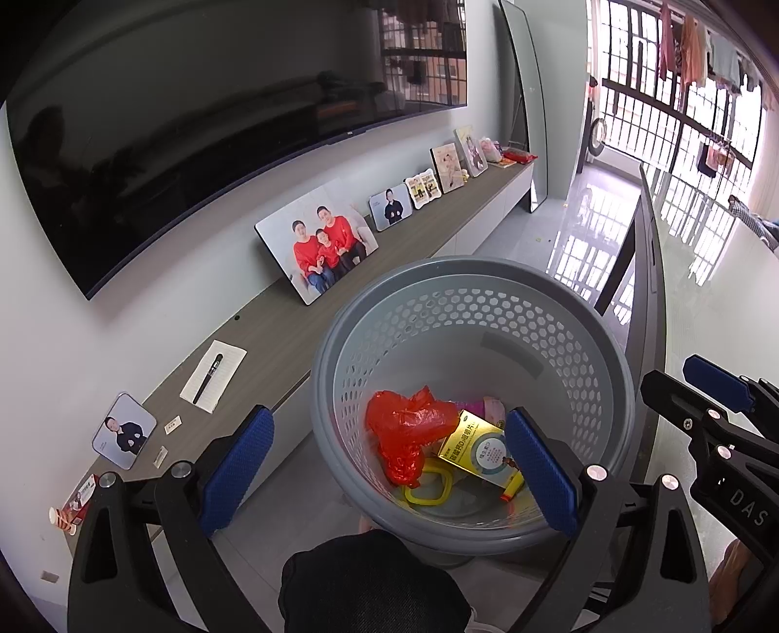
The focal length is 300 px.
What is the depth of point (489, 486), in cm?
35.8
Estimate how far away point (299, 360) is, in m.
0.626
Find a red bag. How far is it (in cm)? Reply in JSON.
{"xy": [404, 425], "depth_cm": 27.6}
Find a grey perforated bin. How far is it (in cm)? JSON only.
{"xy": [472, 328], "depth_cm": 34.7}
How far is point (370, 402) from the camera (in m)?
0.306
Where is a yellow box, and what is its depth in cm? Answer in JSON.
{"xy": [477, 449], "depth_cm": 31.8}
